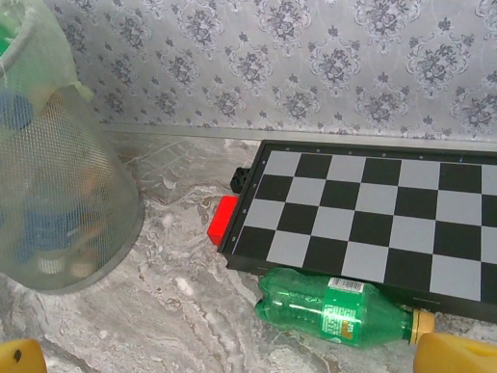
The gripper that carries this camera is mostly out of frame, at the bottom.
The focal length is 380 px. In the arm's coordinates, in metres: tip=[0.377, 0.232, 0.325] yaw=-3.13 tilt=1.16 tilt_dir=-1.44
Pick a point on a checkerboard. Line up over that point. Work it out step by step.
Checkerboard: pixel (429, 222)
Where the gripper would land: below the image
Gap right in the image ≈ 0.141 m
Gap up in the image ≈ 0.202 m
Image right, in the arm's axes = (cos(yaw), sin(yaw)) = (cos(-3.13), sin(-3.13)) = (-1.000, -0.012)
Image up, in the arm's axes = (-sin(yaw), cos(yaw)) = (0.012, -1.000)
Move = gap right · image right + gap up · image up = 0.141 · (-1.000, -0.012) + 0.202 · (0.012, -1.000) = (-0.139, -0.204) m
Target = tip + move = (0.377, 0.232) + (-0.139, -0.204) = (0.238, 0.028) m
Length of the move = √((-0.139)² + (-0.204)²) = 0.247 m
Lined up already (within 0.02 m)? 0.247 ≥ 0.02, so no
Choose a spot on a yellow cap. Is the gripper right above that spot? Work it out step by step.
Yellow cap: pixel (422, 318)
Where the gripper would land: below the image
Gap right in the image ≈ 0.103 m
Gap up in the image ≈ 0.104 m
Image right, in the arm's axes = (cos(yaw), sin(yaw)) = (cos(-3.13), sin(-3.13)) = (-1.000, -0.012)
Image up, in the arm's axes = (-sin(yaw), cos(yaw)) = (0.012, -1.000)
Move = gap right · image right + gap up · image up = 0.103 · (-1.000, -0.012) + 0.104 · (0.012, -1.000) = (-0.102, -0.105) m
Target = tip + move = (0.377, 0.232) + (-0.102, -0.105) = (0.275, 0.127) m
Length of the move = √((-0.102)² + (-0.105)²) = 0.146 m
Lined up (within 0.02 m)? 0.146 ≥ 0.02, so no
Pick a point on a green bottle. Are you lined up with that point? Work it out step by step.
Green bottle: pixel (341, 310)
Where the gripper would land: below the image
Gap right in the image ≈ 0.036 m
Gap up in the image ≈ 0.115 m
Image right, in the arm's axes = (cos(yaw), sin(yaw)) = (cos(-3.13), sin(-3.13)) = (-1.000, -0.012)
Image up, in the arm's axes = (-sin(yaw), cos(yaw)) = (0.012, -1.000)
Move = gap right · image right + gap up · image up = 0.036 · (-1.000, -0.012) + 0.115 · (0.012, -1.000) = (-0.035, -0.115) m
Target = tip + move = (0.377, 0.232) + (-0.035, -0.115) = (0.342, 0.117) m
Length of the move = √((-0.035)² + (-0.115)²) = 0.120 m
Lined up (within 0.02 m)? 0.120 ≥ 0.02, so no
